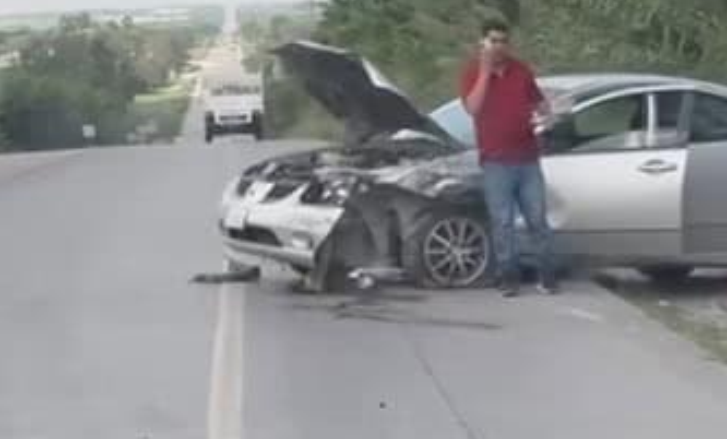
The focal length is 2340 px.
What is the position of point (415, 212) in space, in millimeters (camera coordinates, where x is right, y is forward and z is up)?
(359, 16128, 45)

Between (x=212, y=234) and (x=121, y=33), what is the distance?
4153 centimetres

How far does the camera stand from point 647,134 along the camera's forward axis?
15.9 metres

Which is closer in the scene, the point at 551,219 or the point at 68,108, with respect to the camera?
the point at 551,219

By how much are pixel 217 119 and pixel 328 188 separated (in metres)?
50.1

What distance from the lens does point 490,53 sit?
15592 millimetres

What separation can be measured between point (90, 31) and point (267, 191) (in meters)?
47.4

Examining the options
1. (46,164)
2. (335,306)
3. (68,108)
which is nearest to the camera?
(335,306)

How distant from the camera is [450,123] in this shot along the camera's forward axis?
58.4 feet

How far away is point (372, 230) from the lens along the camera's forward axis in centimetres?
1613

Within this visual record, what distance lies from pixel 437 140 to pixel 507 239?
145 cm

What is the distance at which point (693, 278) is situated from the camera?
56.2 feet

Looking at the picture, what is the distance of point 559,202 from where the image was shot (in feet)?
52.2

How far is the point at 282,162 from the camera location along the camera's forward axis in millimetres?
17032

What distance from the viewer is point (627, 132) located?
52.6 ft

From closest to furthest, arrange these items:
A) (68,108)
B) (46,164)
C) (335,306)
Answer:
(335,306) < (46,164) < (68,108)

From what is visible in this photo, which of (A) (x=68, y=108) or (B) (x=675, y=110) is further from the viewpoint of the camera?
(A) (x=68, y=108)

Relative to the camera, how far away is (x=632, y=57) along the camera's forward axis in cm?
3529

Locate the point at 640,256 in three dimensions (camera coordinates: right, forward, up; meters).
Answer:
(1.85, 15.78, -0.25)

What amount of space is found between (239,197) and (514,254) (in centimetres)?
227

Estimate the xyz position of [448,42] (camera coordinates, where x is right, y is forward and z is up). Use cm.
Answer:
(174, 4793, 362)

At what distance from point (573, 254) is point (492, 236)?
1.84 feet

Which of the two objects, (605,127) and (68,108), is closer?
(605,127)
